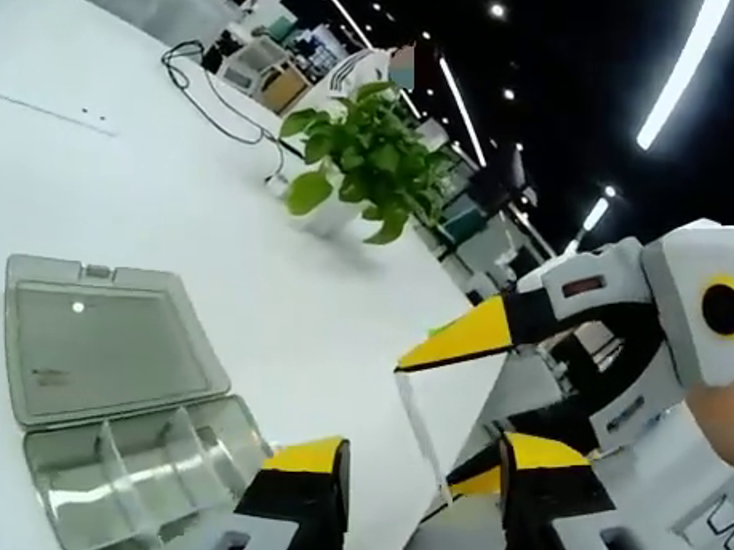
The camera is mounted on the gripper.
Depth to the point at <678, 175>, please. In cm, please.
211.4 cm, roughly.
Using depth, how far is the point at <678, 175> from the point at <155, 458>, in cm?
I'd say 384.7 cm.
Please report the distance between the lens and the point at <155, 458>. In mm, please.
It's roughly 164 mm from the lens.
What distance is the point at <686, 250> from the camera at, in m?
Looks like 0.092 m.
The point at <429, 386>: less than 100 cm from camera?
yes
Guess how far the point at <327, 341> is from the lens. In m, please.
I'd estimate 0.439 m.
